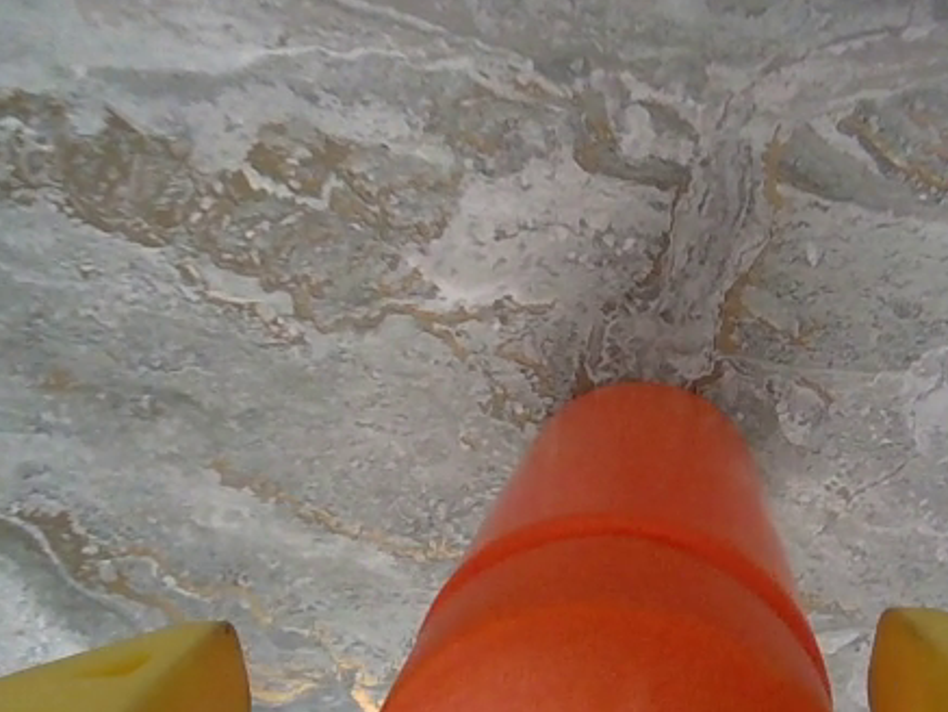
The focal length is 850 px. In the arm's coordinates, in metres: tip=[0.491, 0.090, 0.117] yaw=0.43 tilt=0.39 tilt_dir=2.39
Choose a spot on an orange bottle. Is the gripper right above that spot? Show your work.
Orange bottle: pixel (612, 619)
Spot straight below the gripper: (559, 656)
Offset right in the image ≈ 0.007 m
Offset up in the image ≈ 0.010 m
Image right, in the arm's axes = (cos(yaw), sin(yaw)) = (cos(0.43), sin(0.43)) = (0.909, 0.417)
Image up, in the arm's axes = (-sin(yaw), cos(yaw)) = (-0.417, 0.909)
Move = offset right · image right + offset up · image up = 0.007 · (0.909, 0.417) + 0.010 · (-0.417, 0.909) = (0.002, 0.012) m
Goal = tip + move = (0.491, 0.090) + (0.002, 0.012) = (0.493, 0.102) m
Length of the move = √(0.002² + 0.012²) = 0.012 m
Lined up (within 0.02 m)? 0.012 < 0.02, so yes
